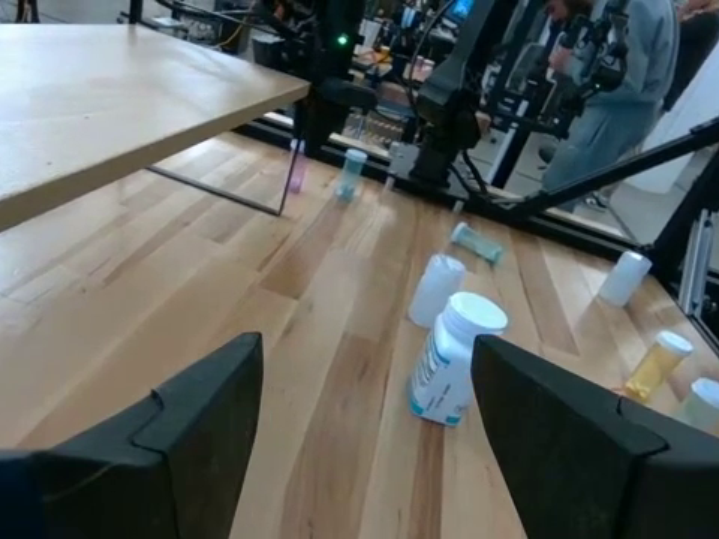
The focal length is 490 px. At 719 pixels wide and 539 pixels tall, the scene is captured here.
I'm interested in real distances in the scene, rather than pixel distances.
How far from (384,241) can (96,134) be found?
1.251ft

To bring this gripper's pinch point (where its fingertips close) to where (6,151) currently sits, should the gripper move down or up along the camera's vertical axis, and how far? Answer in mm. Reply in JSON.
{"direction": "up", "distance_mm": 65}

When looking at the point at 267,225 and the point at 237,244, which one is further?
the point at 267,225

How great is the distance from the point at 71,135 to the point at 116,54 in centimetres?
17.4

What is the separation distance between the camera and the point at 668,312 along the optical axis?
0.635 m

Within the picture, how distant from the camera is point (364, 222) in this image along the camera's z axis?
59.5 centimetres

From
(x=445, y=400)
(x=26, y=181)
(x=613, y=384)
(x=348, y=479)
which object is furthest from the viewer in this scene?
(x=613, y=384)

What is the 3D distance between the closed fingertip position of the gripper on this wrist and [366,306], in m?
0.328

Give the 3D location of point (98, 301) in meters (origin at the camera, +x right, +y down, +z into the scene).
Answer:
(-0.187, 0.023, 0.336)

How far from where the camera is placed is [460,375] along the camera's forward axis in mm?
314

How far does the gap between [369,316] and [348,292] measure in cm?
3.6

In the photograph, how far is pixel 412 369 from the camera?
1.250ft

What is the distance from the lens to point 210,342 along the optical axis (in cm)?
33.7

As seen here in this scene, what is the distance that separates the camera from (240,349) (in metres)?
0.094

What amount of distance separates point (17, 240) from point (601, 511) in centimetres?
43.1

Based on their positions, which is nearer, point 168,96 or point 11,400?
point 11,400

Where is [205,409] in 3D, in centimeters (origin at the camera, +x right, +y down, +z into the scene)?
(-2.2, 2.0, 6.8)

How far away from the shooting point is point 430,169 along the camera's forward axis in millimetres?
737

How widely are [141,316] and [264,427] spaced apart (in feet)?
0.412

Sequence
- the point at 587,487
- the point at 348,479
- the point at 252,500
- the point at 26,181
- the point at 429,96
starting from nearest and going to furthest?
the point at 587,487 < the point at 26,181 < the point at 252,500 < the point at 348,479 < the point at 429,96

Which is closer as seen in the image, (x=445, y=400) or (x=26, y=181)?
(x=26, y=181)

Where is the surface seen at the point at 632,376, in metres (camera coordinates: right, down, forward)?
(0.247, 0.097, 0.450)

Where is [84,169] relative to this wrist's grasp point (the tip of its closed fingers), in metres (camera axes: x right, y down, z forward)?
(-0.112, -0.059, 0.074)

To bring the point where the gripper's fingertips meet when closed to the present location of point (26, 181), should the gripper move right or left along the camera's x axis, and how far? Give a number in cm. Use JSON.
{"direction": "left", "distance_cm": 12.0}

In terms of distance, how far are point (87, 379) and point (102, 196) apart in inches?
9.73

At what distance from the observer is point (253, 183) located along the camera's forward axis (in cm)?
59.6

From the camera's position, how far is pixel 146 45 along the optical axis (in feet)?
1.293
